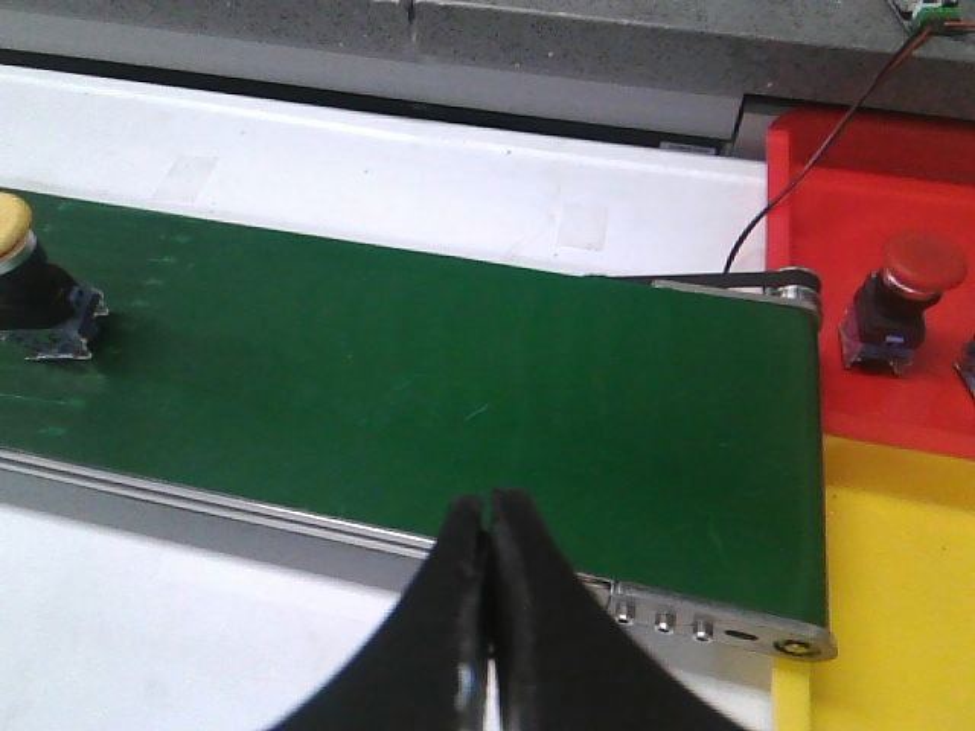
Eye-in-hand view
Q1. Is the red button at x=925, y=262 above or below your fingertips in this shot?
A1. above

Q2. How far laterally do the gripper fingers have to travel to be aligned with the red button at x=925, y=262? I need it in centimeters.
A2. 20.5 centimeters to the right

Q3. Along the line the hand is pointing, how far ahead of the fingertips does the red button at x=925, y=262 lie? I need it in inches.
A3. 10.0 inches

